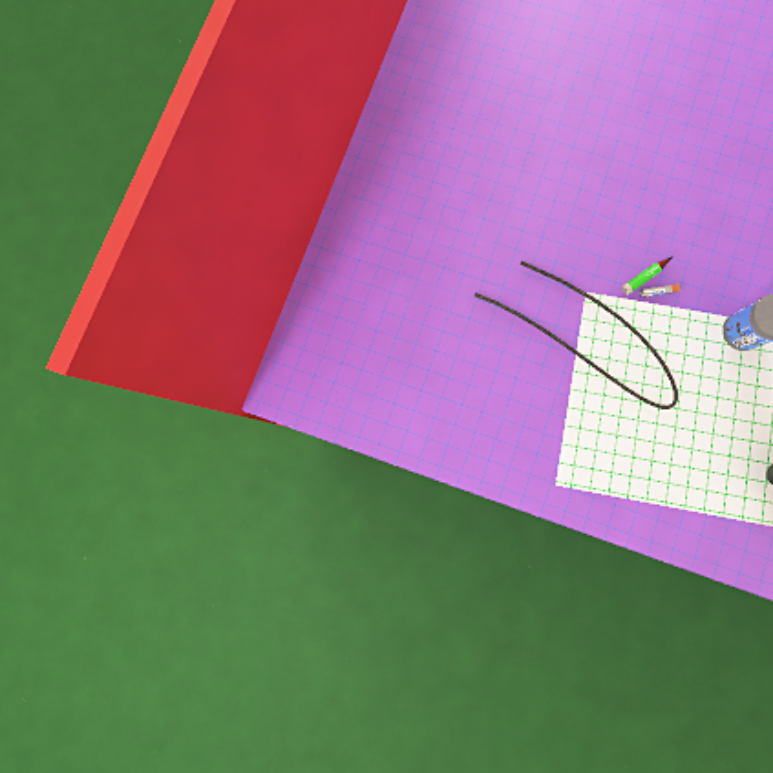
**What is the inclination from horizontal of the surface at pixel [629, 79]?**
0 deg

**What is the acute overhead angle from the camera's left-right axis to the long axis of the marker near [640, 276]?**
35 deg

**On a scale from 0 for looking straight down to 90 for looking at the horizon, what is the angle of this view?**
10 deg

